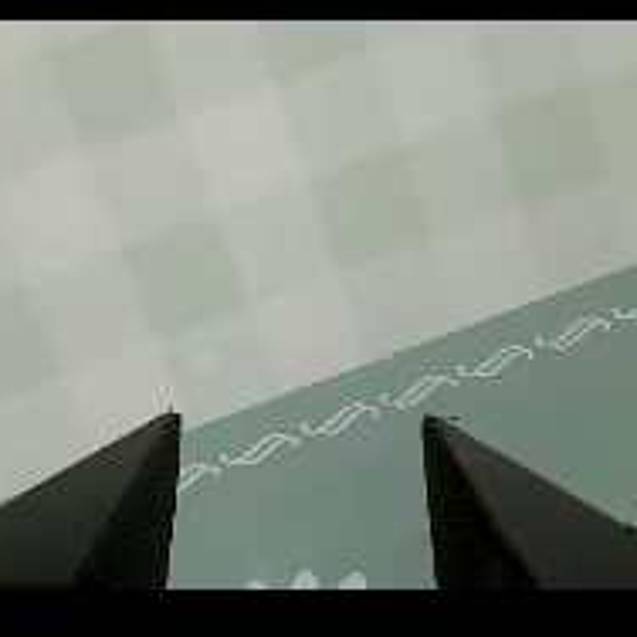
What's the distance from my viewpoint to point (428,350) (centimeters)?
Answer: 33.9 cm.
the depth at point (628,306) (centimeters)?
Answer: 34.6 cm.
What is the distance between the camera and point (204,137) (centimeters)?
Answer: 31.6 cm.
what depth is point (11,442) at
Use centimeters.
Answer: 32.4 cm.
